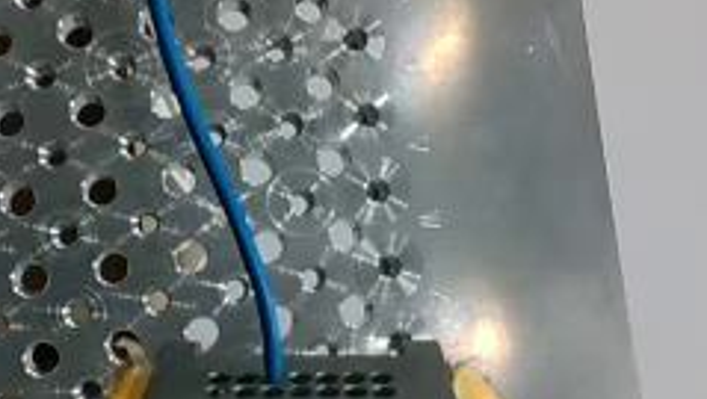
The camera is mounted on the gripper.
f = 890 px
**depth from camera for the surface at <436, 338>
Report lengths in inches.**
About 9.1 in.

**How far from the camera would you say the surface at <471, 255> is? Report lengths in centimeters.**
I'd estimate 23.5 cm.

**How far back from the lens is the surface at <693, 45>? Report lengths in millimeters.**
It's about 256 mm away.

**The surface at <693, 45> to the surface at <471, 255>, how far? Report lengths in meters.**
0.086 m or so.

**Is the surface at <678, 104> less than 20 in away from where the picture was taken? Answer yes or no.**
Yes

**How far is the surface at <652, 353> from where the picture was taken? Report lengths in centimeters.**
Depth: 24.4 cm.

